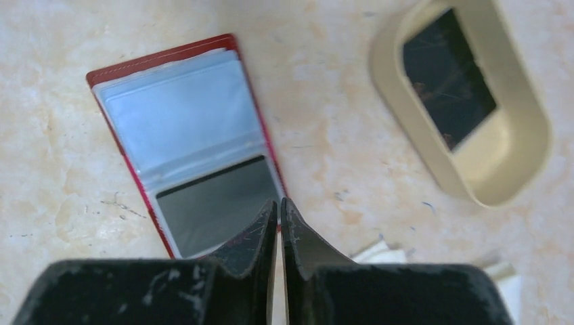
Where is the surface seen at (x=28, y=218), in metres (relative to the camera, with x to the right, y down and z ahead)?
(-0.178, 0.037, 0.199)

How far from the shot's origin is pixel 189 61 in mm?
203

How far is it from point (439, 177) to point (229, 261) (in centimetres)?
25.3

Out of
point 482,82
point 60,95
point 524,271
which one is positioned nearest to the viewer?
point 60,95

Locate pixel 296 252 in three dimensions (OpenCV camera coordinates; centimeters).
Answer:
(0.3, 2.4, 8.0)

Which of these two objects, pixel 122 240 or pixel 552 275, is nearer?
pixel 122 240

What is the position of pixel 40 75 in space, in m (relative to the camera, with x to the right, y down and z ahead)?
(-0.160, -0.058, 0.188)

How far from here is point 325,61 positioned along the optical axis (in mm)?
237

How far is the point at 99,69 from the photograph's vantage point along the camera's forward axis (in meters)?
0.19

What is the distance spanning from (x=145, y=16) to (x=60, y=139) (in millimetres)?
101

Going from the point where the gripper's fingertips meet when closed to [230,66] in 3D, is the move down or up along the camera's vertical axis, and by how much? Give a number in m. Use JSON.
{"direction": "up", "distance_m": 0.091}

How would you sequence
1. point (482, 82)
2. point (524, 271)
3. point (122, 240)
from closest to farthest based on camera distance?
point (122, 240)
point (482, 82)
point (524, 271)

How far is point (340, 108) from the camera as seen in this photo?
0.809 feet

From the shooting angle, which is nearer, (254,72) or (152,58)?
(152,58)

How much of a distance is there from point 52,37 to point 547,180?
18.87 inches

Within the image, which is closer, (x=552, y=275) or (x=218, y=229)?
(x=218, y=229)

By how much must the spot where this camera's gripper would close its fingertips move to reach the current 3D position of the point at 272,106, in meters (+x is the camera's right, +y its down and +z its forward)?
(-0.008, -0.066, 0.082)

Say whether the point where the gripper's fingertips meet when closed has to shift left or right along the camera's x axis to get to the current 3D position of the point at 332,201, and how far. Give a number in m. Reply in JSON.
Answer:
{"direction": "right", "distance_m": 0.044}

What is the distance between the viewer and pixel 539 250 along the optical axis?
1.124 ft

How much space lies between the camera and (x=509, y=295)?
0.954 ft

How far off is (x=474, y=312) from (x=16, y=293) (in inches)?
11.13

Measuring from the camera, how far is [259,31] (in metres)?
0.22

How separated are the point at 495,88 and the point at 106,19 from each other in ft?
1.07

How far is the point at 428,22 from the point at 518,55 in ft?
0.25

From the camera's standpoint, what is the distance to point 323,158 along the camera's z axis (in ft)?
0.82

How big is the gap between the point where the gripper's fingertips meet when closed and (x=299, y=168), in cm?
9.9

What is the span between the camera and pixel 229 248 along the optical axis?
8.5cm
